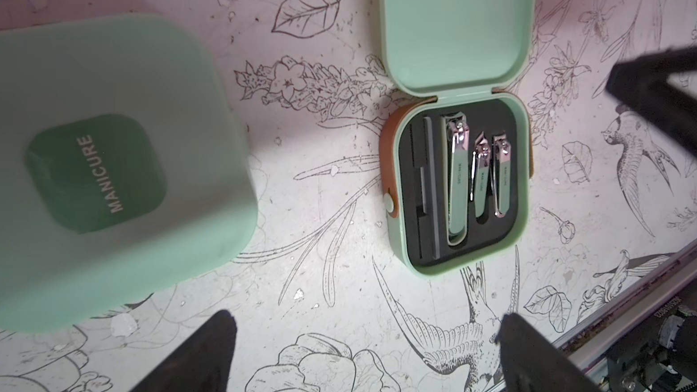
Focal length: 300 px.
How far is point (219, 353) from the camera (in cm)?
8.5
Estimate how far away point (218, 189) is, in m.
0.136
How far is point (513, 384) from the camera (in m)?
0.087
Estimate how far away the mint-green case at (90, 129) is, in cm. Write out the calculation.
Real span ≈ 10.8 cm
Edges: (76, 22), (114, 307)
Span in pixels = sqrt((114 - 76)^2 + (307 - 22)^2) = 288 px
Distance = focal length * real span / span in pixels = 300 * 10.8 / 288 = 11.2 cm
